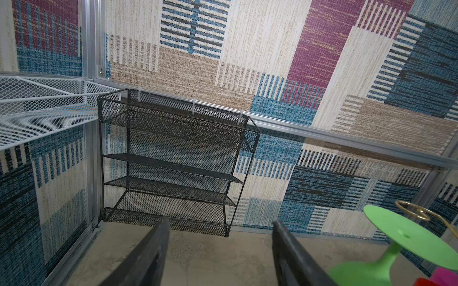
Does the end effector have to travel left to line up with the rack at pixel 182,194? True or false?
true
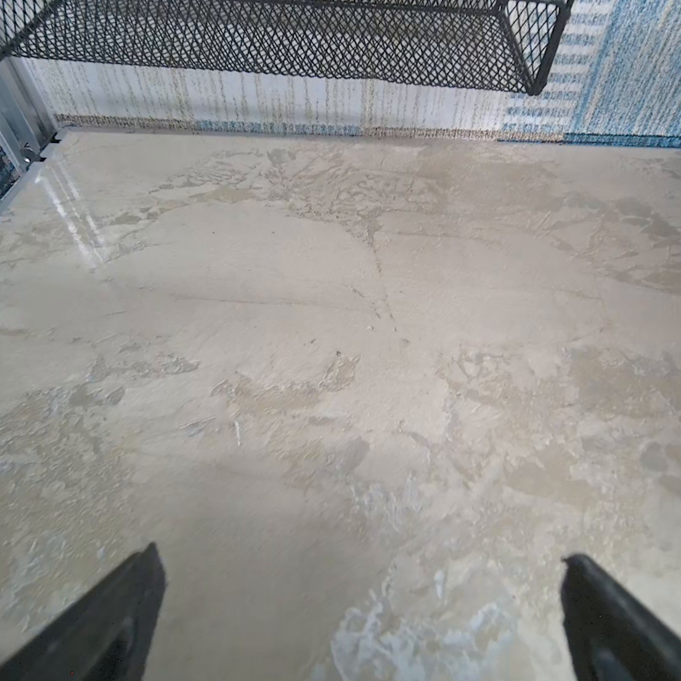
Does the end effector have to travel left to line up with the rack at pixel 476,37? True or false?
false
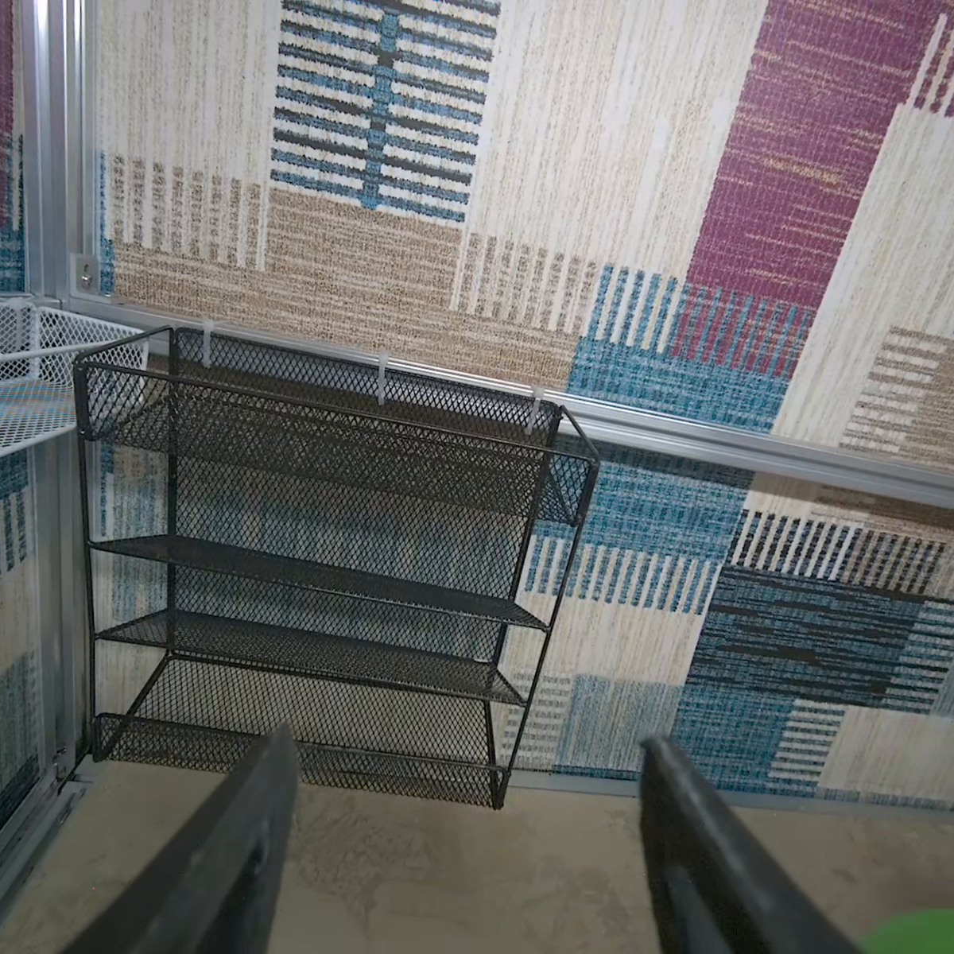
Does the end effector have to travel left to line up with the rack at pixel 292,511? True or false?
true
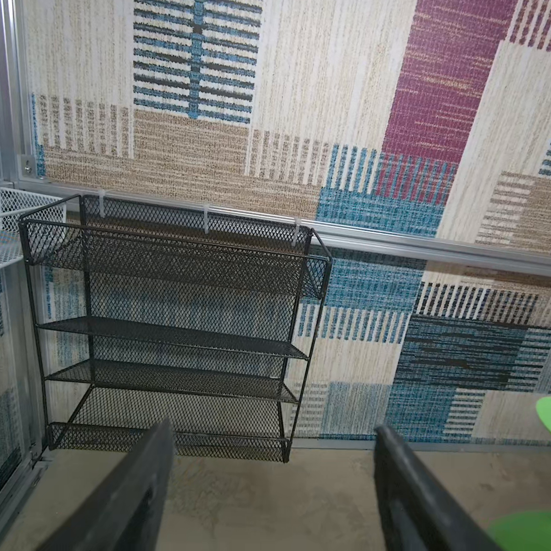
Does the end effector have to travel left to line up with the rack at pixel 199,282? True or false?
true
